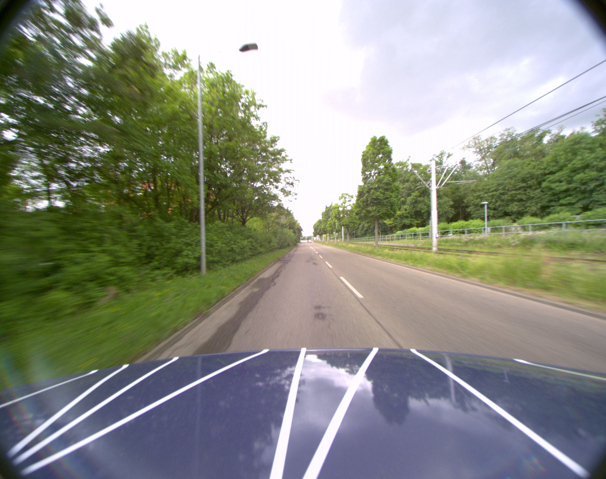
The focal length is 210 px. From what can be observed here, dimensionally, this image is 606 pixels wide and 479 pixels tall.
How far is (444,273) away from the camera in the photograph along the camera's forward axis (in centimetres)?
853

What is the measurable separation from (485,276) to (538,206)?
141 feet

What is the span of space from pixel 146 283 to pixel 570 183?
52347 millimetres

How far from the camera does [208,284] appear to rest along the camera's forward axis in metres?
6.55

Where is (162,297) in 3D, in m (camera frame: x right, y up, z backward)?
(-3.44, -1.34, -5.16)

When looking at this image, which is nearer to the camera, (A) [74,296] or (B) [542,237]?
(A) [74,296]

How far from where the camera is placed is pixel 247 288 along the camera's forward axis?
24.8 ft

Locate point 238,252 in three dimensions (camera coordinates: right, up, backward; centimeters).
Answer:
(-348, -56, -1131)

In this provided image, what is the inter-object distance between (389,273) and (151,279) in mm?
9337

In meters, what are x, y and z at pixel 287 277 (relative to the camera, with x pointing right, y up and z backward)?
(-0.76, -1.61, -9.68)

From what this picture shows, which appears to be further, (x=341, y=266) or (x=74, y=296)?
(x=341, y=266)

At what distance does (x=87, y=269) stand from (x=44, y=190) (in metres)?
8.01

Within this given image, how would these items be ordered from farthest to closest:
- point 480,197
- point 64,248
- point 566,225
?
point 480,197
point 566,225
point 64,248

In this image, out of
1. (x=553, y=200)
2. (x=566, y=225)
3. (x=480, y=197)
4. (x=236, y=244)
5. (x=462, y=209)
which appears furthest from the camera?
(x=462, y=209)

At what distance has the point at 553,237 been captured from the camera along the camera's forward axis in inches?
549

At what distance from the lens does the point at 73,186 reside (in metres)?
7.59

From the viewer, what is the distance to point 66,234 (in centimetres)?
526

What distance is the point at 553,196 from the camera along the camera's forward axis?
33620mm

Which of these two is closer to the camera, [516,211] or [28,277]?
[28,277]

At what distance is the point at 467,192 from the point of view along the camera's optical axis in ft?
157

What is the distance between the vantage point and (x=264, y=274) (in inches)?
417

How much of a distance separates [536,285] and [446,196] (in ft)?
166

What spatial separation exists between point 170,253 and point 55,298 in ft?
10.5
